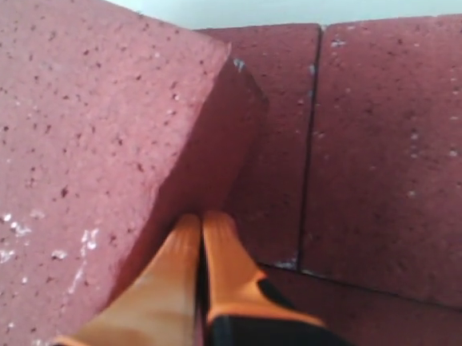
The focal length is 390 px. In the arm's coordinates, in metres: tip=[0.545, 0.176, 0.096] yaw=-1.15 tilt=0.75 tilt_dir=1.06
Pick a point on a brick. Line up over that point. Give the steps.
Brick: at (384, 224)
Where the gripper would land: (272, 238)
Gap right in the picture ≈ 0.046 m
Gap up in the picture ≈ 0.007 m
Picture right, in the arm's axes = (cos(yaw), sin(yaw)) = (cos(-1.15), sin(-1.15)) = (0.408, -0.913)
Picture up, in the arm's axes = (-sin(yaw), cos(yaw)) = (0.913, 0.408)
Move = gap right × picture right + gap up × picture up = 0.046 × (0.408, -0.913) + 0.007 × (0.913, 0.408) = (0.025, -0.039) m
Target = tip + move = (0.545, 0.176) + (0.025, -0.039) = (0.570, 0.137) m
Length of the move = √(0.025² + (-0.039)²) = 0.046 m
Already lined up (within 0.02 m)? 0.046 ≥ 0.02, so no
